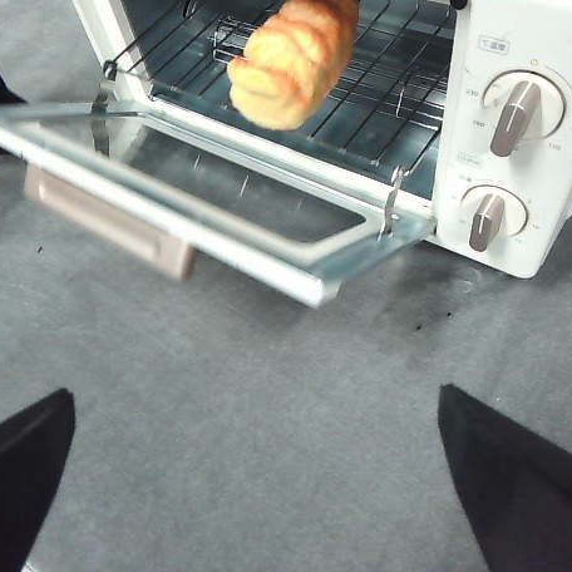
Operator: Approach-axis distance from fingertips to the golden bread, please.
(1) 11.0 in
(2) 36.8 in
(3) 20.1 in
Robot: (1) 11.0 in
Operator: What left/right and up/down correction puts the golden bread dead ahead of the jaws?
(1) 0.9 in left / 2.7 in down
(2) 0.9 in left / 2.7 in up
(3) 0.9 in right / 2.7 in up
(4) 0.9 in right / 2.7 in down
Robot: (3) 0.9 in right / 2.7 in up
